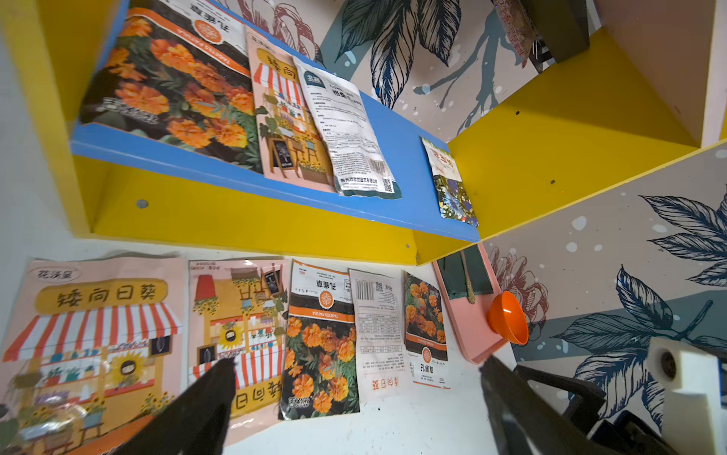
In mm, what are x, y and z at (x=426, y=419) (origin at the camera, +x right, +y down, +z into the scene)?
(107, 292, 403)

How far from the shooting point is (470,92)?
24.54 inches

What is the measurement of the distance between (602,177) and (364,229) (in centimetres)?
34.0

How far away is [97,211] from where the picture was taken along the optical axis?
24.3 cm

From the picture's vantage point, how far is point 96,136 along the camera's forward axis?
0.15m

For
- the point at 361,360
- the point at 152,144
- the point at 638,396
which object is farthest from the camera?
the point at 638,396

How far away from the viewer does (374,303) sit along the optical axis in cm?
42.0

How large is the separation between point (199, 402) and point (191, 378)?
22.5 centimetres

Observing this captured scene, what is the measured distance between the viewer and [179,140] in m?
0.18

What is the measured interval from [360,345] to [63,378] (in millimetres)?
294

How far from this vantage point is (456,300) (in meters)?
0.57

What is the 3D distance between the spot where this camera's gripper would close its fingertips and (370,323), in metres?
0.32

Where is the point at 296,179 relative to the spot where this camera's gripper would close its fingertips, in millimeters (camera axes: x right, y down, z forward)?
(-56, -86, 134)

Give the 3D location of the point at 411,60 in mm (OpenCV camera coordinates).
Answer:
(111, -318, 538)

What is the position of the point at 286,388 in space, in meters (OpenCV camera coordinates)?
(-0.082, 0.176, 0.290)

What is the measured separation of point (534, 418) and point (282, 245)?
0.32m

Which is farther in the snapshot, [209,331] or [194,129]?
[209,331]

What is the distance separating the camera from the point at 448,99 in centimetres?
63.2

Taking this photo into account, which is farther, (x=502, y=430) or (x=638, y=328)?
(x=638, y=328)

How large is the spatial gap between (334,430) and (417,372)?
6.84 inches

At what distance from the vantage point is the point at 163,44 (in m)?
0.20

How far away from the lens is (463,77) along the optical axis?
23.09 inches

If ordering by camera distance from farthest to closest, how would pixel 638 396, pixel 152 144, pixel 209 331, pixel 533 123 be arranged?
1. pixel 638 396
2. pixel 533 123
3. pixel 209 331
4. pixel 152 144

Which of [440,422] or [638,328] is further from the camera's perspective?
[638,328]

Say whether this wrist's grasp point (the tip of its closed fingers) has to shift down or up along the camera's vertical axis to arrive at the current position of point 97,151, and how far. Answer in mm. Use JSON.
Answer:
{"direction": "up", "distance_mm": 90}

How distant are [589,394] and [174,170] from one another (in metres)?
0.40

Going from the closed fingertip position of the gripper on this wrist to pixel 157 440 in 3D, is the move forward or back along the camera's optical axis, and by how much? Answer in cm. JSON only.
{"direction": "back", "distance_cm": 3.4}
